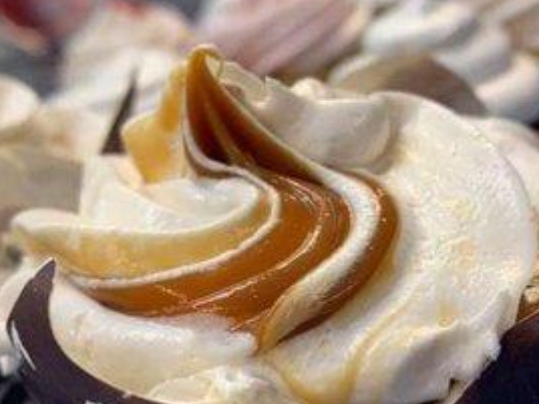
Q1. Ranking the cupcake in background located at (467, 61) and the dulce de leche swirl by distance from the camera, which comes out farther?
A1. The cupcake in background is the farther one.

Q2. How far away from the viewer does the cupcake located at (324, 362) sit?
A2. Roughly 24.8 cm.

